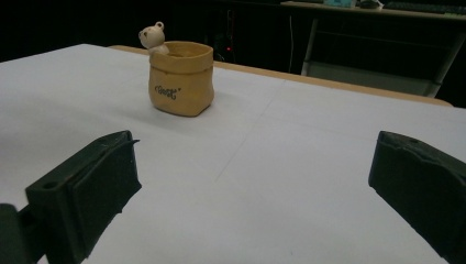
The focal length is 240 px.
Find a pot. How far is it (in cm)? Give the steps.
Position in the image: (180, 78)
Endpoints: (150, 78), (211, 78)
Span in the image = 211 - 150 = 61 px
True span ≈ 7.6 cm
Distance = focal length × true span / span in the image = 240 × 7.6 / 61 = 29.9 cm
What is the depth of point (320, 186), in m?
0.211
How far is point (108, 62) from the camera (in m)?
0.476
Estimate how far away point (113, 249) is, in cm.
15.5
